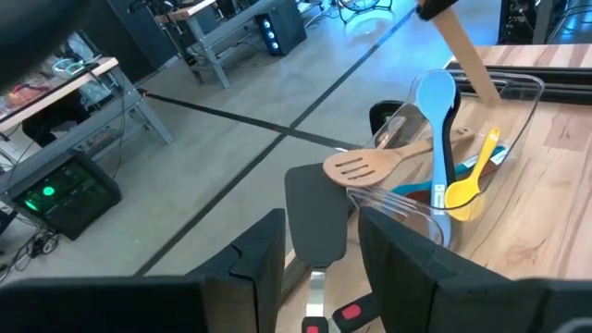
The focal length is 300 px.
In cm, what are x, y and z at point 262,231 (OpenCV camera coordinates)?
(-1.0, 1.7, 8.4)

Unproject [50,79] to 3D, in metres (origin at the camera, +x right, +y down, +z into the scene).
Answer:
(-1.977, -0.721, 2.365)

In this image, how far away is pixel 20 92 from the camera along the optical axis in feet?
7.448

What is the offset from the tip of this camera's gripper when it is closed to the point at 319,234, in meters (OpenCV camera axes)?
(0.015, 0.057, 0.240)

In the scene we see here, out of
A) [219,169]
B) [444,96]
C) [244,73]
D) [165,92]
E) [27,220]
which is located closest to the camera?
[444,96]

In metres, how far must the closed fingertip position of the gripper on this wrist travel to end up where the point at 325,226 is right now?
0.245

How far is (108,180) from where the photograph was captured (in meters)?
2.369

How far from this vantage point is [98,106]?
269.6cm

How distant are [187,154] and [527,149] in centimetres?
252.7

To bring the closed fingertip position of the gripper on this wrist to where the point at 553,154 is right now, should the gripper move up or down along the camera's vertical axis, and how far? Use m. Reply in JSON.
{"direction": "up", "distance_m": 0.039}

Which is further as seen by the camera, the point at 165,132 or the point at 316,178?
the point at 165,132

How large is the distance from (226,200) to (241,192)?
0.113m

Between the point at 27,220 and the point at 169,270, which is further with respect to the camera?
the point at 27,220

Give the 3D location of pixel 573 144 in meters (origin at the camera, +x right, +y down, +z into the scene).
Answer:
(0.384, -0.034, 0.414)

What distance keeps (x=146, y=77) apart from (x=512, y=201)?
205.95 inches

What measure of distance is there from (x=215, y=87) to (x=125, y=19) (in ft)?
6.468

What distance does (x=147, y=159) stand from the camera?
279.1cm

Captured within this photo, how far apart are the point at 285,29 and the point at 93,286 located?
12.114 ft

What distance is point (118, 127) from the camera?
9.980 feet

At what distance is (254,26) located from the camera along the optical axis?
11.977 feet

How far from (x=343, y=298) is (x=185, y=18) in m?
3.112

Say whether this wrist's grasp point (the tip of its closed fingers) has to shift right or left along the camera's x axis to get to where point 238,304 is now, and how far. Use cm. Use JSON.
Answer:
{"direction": "left", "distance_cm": 2.0}

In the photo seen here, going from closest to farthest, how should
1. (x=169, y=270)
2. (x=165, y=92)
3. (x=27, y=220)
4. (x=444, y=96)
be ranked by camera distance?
(x=444, y=96)
(x=169, y=270)
(x=27, y=220)
(x=165, y=92)

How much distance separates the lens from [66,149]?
2.266 meters

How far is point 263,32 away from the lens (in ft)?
11.166

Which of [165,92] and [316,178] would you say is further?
[165,92]

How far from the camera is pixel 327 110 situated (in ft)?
7.570
